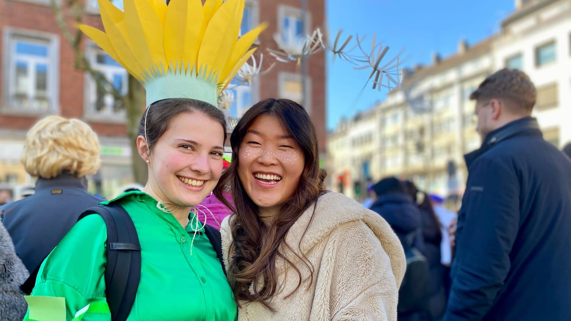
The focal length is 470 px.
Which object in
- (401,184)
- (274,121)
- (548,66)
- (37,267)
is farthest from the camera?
(548,66)

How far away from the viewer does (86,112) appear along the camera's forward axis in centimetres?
1422

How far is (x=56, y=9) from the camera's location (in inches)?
329

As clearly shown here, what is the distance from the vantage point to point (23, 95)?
1366cm

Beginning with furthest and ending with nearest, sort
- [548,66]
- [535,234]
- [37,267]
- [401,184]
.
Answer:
[548,66] > [401,184] > [535,234] > [37,267]

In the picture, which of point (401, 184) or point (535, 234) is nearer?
point (535, 234)

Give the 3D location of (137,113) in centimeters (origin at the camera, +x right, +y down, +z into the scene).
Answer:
(-252, -80, 792)

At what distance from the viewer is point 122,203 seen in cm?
178

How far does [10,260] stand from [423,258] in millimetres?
3797

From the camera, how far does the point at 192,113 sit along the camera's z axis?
6.04 feet

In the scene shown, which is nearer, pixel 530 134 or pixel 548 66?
pixel 530 134

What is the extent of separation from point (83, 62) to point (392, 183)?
5992 mm

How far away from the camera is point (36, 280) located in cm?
156

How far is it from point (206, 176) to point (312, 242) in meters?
0.49

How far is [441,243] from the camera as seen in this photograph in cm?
571

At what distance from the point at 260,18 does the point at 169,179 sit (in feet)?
52.9

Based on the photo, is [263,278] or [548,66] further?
[548,66]

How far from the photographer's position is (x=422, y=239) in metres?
5.09

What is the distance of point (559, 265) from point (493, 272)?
346 mm

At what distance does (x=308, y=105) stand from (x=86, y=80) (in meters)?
7.78

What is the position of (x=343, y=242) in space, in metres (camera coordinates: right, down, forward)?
(0.22, 0.32, 1.81)

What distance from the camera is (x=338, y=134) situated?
79.2 metres

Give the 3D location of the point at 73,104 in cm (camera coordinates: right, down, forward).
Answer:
(-644, -169, 1412)
